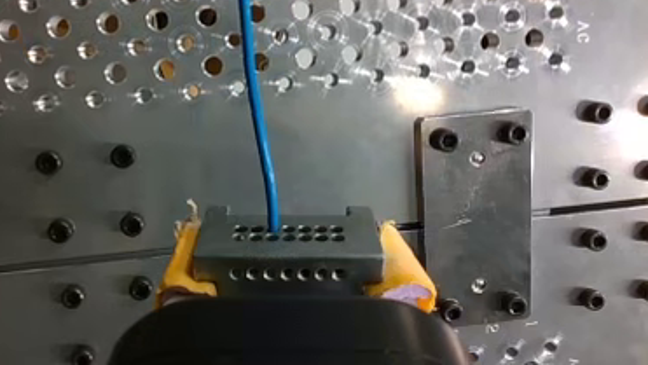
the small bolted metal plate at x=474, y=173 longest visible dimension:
9.9 centimeters
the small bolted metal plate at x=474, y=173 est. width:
4.9 centimeters
